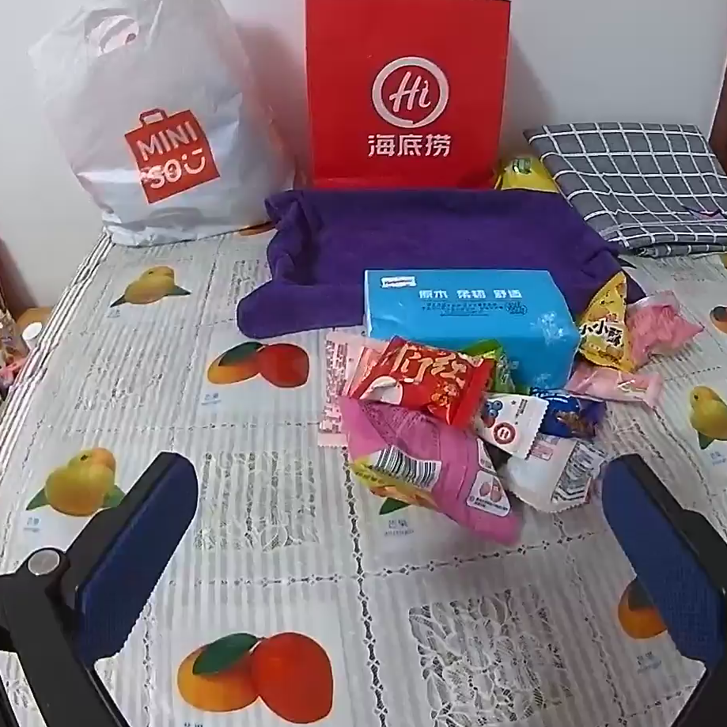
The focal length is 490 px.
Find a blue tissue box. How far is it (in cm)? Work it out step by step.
Location: (454, 310)
Edges: (366, 329), (576, 329)
Size in the image = 576 - 366 = 210 px
True size ≈ 15.1 cm
Distance from the camera = focal length * true size / size in the image = 490 * 15.1 / 210 = 35.2 cm
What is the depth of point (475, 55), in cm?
47.6
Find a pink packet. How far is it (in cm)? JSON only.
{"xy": [401, 449], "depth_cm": 24.3}
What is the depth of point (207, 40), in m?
0.391
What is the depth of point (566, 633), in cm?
21.6
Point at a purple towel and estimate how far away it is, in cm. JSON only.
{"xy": [331, 236], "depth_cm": 53.5}
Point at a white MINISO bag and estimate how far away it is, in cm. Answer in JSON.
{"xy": [155, 111], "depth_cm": 42.1}
